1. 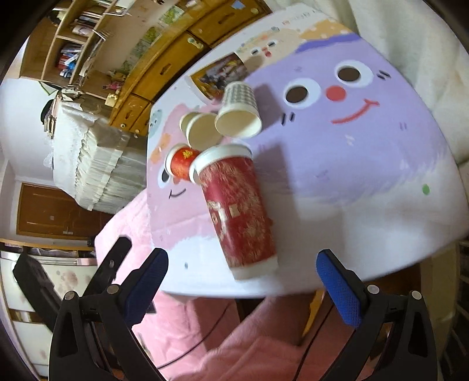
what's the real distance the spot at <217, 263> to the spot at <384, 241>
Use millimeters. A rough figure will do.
around 255 millimeters
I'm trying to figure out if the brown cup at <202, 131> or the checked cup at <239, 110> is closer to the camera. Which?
the checked cup
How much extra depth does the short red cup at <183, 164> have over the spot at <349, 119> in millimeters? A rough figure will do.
around 97 millimeters
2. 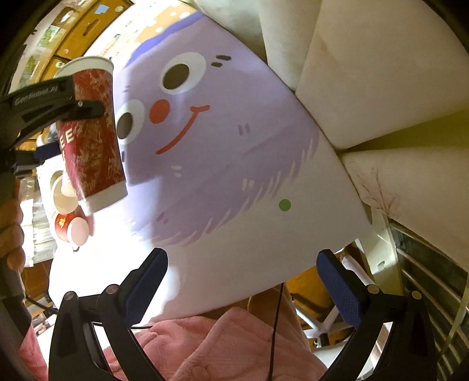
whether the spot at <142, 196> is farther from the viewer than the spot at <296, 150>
yes
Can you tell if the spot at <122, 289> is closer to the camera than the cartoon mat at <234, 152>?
yes
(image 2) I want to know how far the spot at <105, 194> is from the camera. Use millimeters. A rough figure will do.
around 147 millimeters
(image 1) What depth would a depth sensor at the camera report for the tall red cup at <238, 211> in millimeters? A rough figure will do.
around 207 millimeters
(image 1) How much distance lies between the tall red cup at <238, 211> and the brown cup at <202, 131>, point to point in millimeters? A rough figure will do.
around 178 millimeters
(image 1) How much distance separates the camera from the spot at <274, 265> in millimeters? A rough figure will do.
around 212 millimeters
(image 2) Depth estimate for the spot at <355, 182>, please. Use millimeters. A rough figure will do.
around 164 millimeters
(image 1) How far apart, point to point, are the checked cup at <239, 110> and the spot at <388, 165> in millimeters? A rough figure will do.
around 215 millimeters
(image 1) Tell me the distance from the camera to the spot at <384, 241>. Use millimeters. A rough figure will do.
around 160 millimeters
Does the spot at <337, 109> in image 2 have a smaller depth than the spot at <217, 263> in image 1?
yes
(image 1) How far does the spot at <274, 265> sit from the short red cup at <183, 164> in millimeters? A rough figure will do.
around 215 millimeters
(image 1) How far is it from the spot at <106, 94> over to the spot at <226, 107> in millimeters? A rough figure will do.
around 1474 millimeters
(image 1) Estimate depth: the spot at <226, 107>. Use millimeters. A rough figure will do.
around 234 millimeters
